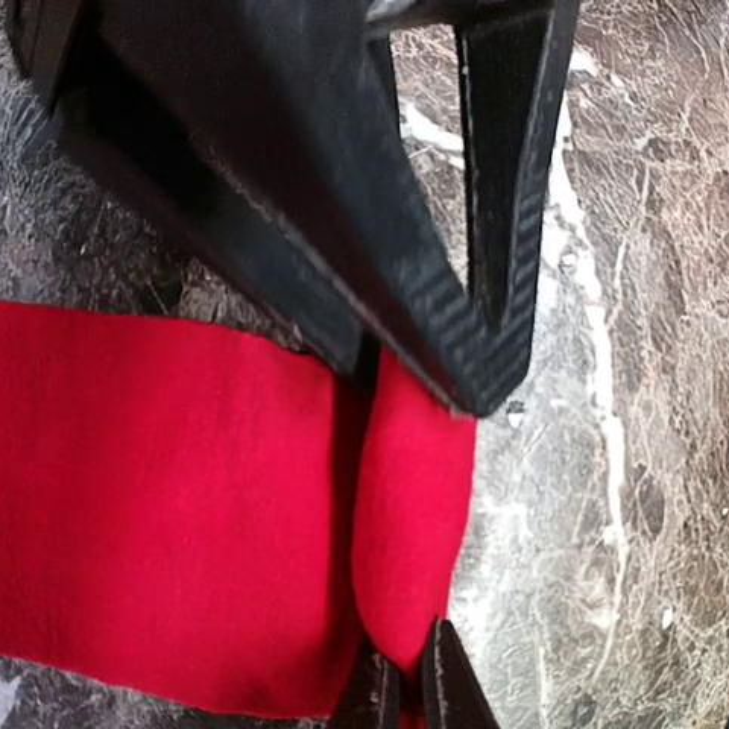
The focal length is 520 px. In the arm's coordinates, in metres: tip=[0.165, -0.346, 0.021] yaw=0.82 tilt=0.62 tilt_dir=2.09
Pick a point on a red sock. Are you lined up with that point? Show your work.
Red sock: at (173, 512)
Where the gripper would land, going straight down: (397, 619)
Offset right in the image ~ -0.045 m
Offset up in the image ~ 0.025 m
Image right, in the arm's axes = (cos(yaw), sin(yaw)) = (cos(0.82), sin(0.82)) = (0.682, 0.731)
Image up, in the arm's axes = (-sin(yaw), cos(yaw)) = (-0.731, 0.682)
Move = offset right * image right + offset up * image up = -0.045 * (0.682, 0.731) + 0.025 * (-0.731, 0.682) = (-0.049, -0.016) m
Goal = tip + move = (0.165, -0.346) + (-0.049, -0.016) = (0.116, -0.362) m
Distance to move = sqrt((-0.049)**2 + (-0.016)**2) = 0.052 m
Lined up (within 0.02 m)? 0.052 >= 0.02, so no
